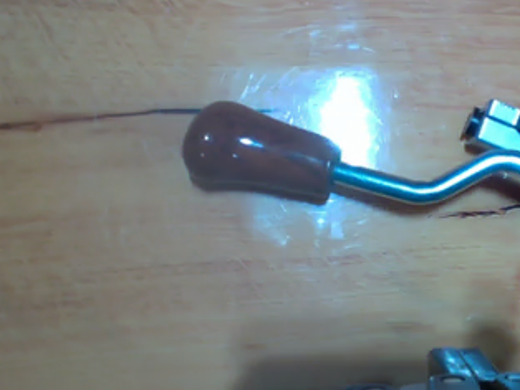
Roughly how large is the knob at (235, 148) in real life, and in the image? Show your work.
Actual size ≈ 7.2 cm
Endpoints: (185, 135), (329, 174)
Size in the image = sqrt((329 - 185)^2 + (174 - 135)^2) = 149 px
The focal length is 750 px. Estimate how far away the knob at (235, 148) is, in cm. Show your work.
Depth = focal length * actual size / size in the image = 750 * 7.2 / 149 = 36.2 cm
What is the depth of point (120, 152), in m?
0.40
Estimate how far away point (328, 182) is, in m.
0.37
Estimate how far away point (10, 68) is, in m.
0.40
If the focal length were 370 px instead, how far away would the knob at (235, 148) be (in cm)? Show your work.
Depth = focal length * actual size / size in the image = 370 * 7.2 / 149 = 17.9 cm
